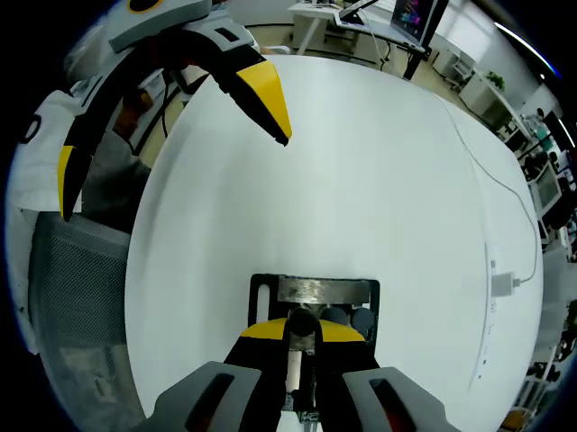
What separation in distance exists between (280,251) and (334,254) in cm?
5.8

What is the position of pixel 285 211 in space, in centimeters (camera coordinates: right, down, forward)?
(-1.4, -2.1, 21.1)

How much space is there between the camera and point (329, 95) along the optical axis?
0.28 m

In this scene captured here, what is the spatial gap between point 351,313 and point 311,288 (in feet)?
0.12

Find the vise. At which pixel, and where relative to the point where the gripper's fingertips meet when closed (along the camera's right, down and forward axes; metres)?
[315, 290], offset (0.010, -0.013, 0.023)

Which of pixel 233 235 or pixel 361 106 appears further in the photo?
pixel 361 106

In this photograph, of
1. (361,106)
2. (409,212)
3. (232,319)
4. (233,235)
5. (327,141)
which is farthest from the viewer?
(361,106)

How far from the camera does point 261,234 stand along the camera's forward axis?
0.20 m

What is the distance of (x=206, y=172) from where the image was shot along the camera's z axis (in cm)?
21.8

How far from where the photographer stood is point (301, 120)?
25.2cm

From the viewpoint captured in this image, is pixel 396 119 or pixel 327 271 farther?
pixel 396 119

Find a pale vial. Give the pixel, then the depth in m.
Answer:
(295, 367), 0.140 m

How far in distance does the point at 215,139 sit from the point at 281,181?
0.12 metres

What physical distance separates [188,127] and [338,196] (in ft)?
0.84

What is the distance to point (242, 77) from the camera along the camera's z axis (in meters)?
0.07

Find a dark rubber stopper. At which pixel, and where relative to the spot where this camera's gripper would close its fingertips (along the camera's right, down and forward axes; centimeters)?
(302, 325), offset (-0.1, 0.0, -1.3)

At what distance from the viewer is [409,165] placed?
9.68 inches

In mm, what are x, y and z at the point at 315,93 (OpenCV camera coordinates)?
(32, -244, 276)

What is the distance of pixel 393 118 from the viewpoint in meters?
0.28

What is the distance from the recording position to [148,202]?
0.659 feet
